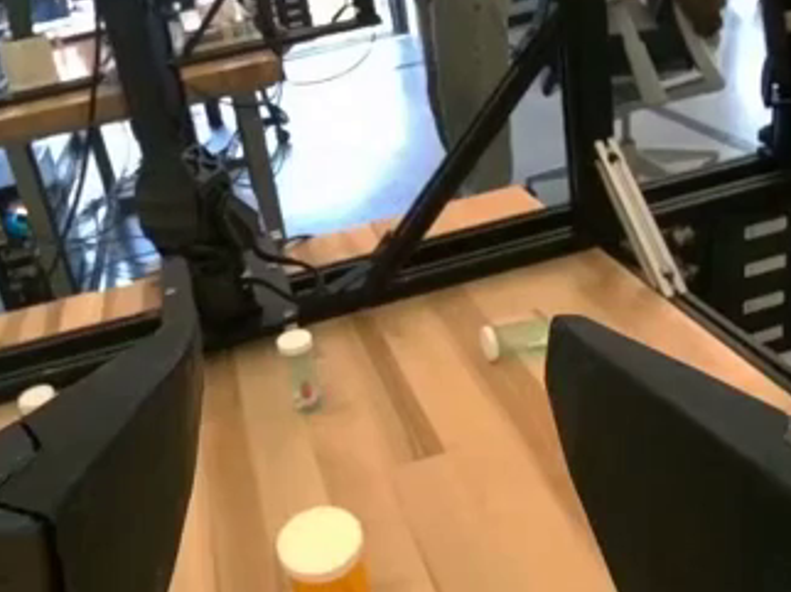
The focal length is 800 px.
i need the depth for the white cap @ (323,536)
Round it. ~0.41 metres.
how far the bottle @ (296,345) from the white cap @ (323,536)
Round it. ~0.21 metres.
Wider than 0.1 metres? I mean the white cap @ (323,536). No.
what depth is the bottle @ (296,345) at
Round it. ~0.61 metres.
